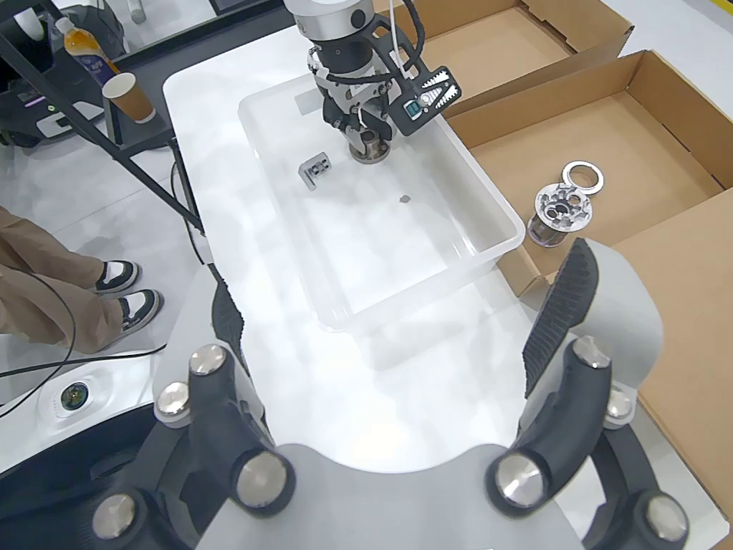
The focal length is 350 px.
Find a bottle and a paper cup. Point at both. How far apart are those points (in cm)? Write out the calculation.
Bottle: pixel (82, 46), depth ~ 82.5 cm
Paper cup: pixel (122, 90), depth ~ 89.9 cm
Difference in the image plane ~ 11.4 cm
Depth difference = 89.9 - 82.5 = 7.4 cm
Total distance = sqrt(difference in the image plane**2 + depth difference**2) = sqrt(11.4**2 + 7.4**2) = 13.6 cm
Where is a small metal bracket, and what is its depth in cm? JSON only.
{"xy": [317, 164], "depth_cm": 44.2}
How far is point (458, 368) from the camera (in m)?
0.34
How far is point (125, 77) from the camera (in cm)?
92.6
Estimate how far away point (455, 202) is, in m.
0.41
